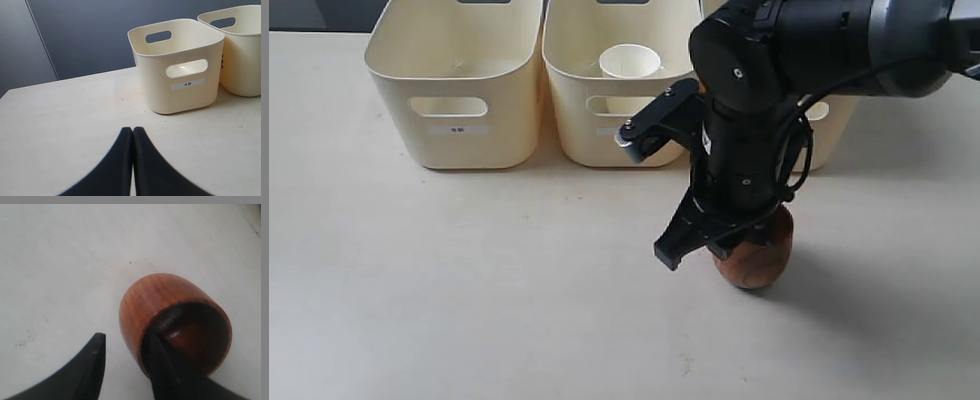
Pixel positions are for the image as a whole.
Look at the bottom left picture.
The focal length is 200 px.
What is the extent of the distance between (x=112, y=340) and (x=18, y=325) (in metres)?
0.088

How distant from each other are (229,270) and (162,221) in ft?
0.288

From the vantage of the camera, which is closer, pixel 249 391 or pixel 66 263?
pixel 66 263

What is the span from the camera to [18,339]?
0.189m

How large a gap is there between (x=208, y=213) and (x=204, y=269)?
0.051m

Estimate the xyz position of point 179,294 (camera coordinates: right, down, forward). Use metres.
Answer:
(0.032, 0.001, 0.128)

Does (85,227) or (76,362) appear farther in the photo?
(85,227)

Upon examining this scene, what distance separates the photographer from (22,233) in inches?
6.43

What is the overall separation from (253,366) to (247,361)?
0.013 m

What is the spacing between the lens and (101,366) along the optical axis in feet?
0.335

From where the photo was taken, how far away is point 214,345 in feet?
0.495

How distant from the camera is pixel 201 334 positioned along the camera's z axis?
16.7 cm

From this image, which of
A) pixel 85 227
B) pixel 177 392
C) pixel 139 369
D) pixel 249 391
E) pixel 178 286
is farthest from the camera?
pixel 249 391

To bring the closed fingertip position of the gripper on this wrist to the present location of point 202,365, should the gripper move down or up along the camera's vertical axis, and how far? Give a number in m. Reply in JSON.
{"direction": "down", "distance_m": 0.022}

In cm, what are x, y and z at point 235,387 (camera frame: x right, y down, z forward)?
(13.4, 11.9, 25.7)

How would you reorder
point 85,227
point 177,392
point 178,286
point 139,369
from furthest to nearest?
point 139,369, point 85,227, point 178,286, point 177,392

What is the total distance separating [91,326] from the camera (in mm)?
198

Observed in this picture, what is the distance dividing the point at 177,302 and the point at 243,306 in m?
0.139

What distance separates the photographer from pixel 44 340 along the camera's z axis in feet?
0.634

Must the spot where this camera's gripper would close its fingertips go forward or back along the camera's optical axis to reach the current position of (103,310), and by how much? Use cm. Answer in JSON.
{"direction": "forward", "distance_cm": 7.5}

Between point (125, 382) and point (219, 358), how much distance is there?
0.118 meters

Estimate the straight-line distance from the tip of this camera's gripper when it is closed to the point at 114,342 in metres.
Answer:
0.091

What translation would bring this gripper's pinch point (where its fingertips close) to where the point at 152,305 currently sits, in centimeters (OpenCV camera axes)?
(1.5, -2.4, 0.7)

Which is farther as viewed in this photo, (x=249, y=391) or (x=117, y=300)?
(x=249, y=391)

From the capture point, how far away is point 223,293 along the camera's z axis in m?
0.214

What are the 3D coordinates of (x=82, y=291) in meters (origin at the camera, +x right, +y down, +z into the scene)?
(-0.043, -0.002, 0.186)

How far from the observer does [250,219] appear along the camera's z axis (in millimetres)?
195
